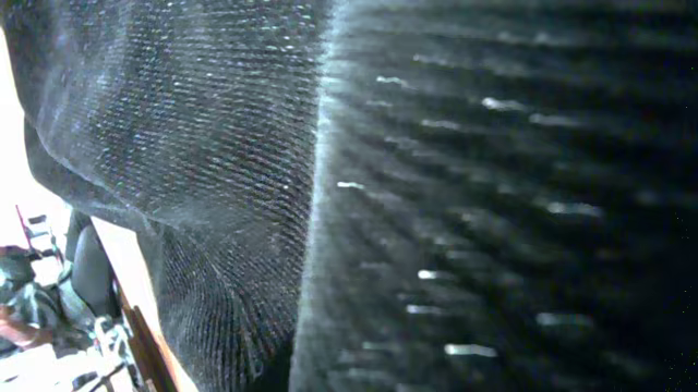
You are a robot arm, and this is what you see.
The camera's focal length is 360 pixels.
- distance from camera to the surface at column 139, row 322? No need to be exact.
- around 485 millimetres
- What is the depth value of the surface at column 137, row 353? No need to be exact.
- around 462 millimetres
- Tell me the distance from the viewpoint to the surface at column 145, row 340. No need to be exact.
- around 462 millimetres
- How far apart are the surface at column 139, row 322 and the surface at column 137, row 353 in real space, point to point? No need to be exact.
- around 41 millimetres
